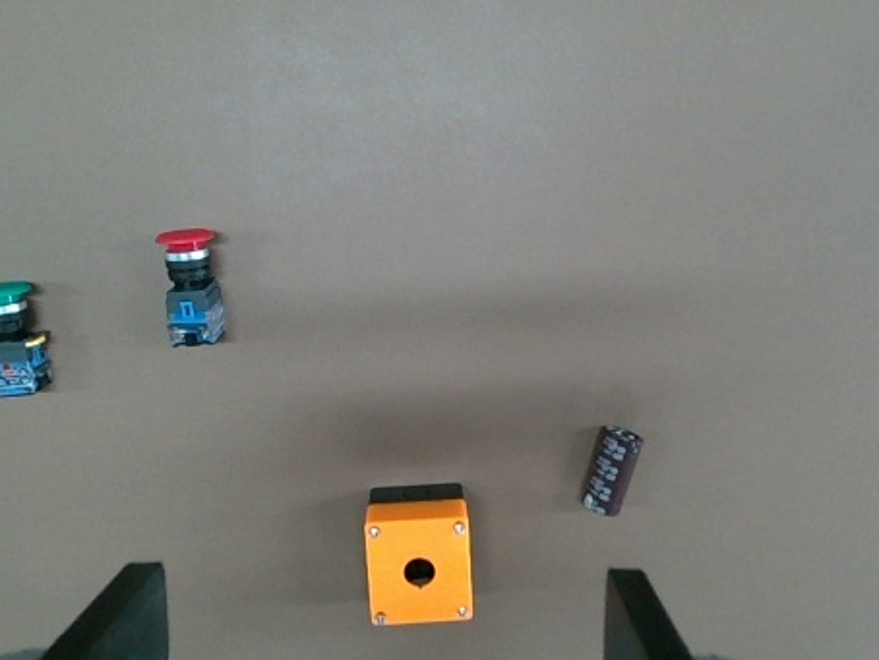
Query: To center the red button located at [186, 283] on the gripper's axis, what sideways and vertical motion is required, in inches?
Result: left: 6.3, then up: 1.6
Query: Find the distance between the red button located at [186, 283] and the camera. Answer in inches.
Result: 20.1
